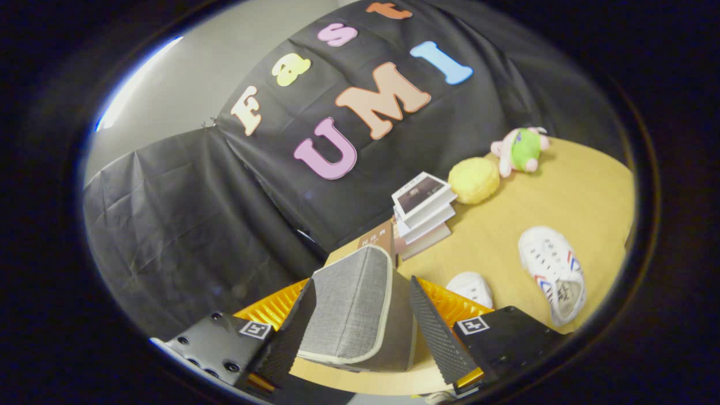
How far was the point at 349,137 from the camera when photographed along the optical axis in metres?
0.891

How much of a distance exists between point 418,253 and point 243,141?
1276mm

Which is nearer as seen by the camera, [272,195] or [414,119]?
[414,119]

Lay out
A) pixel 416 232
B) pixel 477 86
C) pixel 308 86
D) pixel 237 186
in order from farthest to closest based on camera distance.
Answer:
pixel 237 186 → pixel 308 86 → pixel 477 86 → pixel 416 232

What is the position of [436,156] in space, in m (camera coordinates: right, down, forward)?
(0.361, -0.255, 0.824)

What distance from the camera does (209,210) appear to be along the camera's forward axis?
76.1cm

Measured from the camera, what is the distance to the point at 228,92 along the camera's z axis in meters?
0.899

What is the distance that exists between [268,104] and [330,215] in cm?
89.0

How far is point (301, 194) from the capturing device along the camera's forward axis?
1.115 m

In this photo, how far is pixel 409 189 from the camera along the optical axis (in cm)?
71.6

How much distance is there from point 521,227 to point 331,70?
42.42 inches

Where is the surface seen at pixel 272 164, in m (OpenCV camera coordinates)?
(-0.542, -0.270, 1.060)

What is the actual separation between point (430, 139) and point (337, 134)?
45.5cm

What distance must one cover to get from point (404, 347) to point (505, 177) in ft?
2.017

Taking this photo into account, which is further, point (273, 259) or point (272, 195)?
point (272, 195)

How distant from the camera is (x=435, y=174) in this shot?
2.845 feet

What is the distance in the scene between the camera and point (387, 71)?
68.4cm

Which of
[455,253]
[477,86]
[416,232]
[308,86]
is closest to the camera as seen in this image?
[455,253]

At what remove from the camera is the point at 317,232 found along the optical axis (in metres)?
1.153

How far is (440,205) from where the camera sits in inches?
19.37

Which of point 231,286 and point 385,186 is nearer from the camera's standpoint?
point 231,286

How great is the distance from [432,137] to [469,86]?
375 millimetres

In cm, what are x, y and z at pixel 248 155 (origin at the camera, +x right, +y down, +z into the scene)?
(-73.9, -36.5, 105.7)
